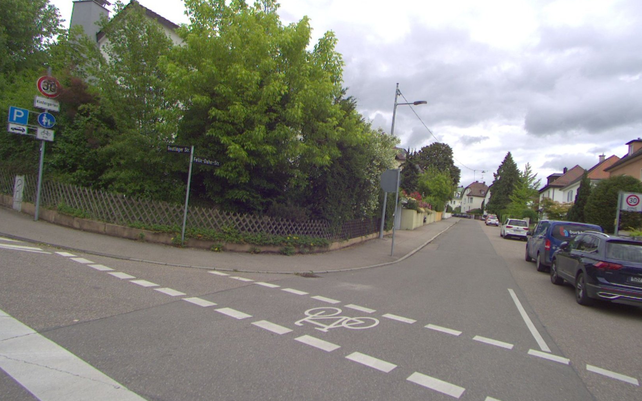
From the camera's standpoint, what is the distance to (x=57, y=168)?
12.4 meters

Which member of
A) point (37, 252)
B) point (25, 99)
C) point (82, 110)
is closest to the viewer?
point (37, 252)

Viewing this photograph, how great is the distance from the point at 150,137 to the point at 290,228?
4.98 meters

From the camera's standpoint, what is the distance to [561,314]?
7474 mm

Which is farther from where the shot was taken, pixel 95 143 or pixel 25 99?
pixel 25 99

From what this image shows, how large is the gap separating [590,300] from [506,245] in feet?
55.5

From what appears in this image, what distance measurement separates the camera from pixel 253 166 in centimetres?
1259

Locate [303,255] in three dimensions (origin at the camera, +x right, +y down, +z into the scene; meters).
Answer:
(-0.53, 1.68, 12.24)

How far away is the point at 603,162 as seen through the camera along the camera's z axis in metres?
49.8

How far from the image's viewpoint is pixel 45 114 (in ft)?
38.1

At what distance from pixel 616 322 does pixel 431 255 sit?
9.43 meters

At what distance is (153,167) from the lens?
502 inches

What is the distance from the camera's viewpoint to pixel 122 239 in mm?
10514

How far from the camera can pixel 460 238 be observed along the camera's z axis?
2705 centimetres

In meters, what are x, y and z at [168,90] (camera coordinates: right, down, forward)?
(-4.32, -3.01, 11.27)

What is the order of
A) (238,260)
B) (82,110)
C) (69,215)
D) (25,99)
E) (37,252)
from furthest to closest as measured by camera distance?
(25,99)
(82,110)
(69,215)
(238,260)
(37,252)

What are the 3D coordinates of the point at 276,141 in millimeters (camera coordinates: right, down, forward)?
(-1359, -1731, 12011)

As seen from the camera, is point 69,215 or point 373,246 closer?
point 69,215

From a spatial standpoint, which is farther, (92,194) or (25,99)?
(25,99)

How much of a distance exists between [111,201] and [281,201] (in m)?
4.79

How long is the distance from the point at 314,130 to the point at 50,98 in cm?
771

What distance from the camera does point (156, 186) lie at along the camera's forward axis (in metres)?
12.4

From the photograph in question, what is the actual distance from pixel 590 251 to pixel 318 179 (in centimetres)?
805
